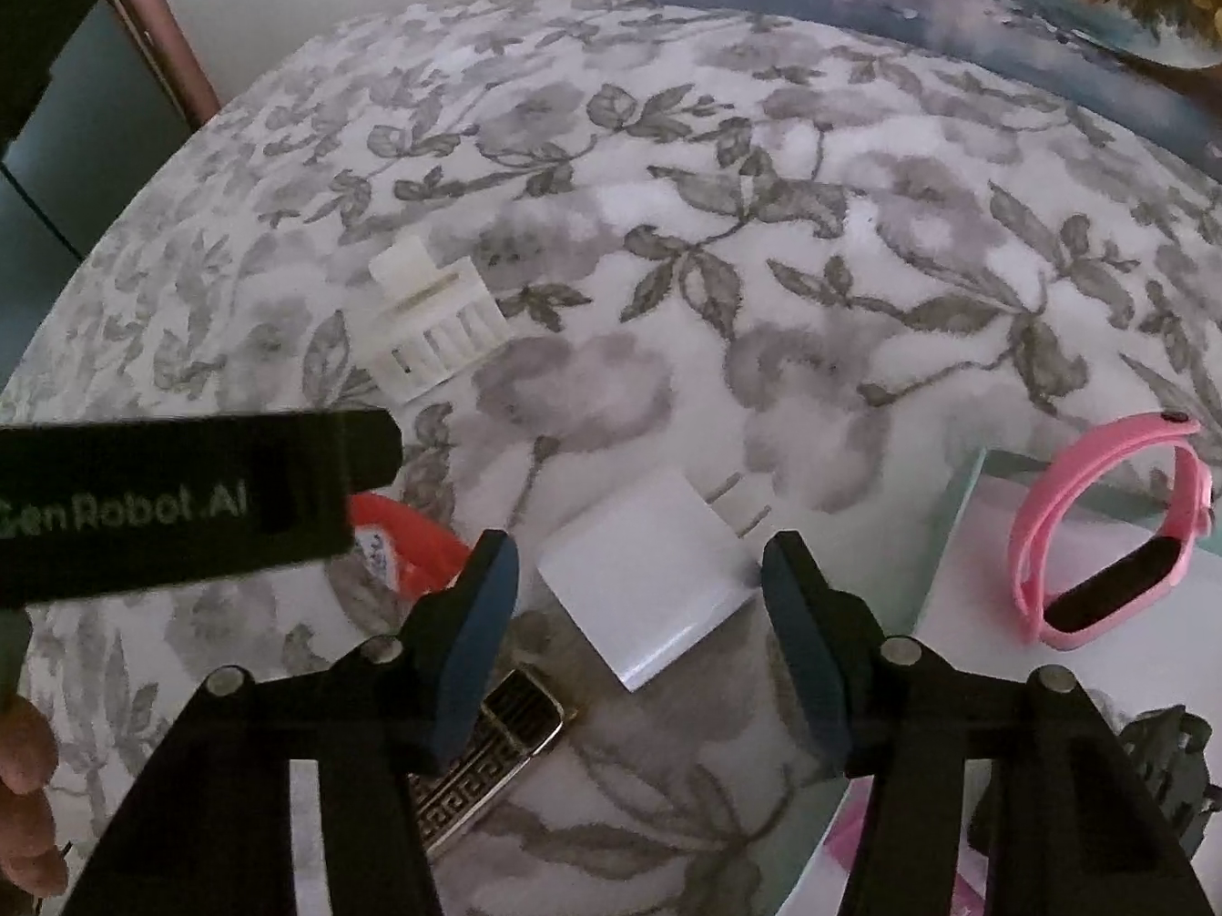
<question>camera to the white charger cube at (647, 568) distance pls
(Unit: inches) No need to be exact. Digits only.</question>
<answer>5</answer>
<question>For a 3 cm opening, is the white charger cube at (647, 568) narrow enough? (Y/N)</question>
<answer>N</answer>
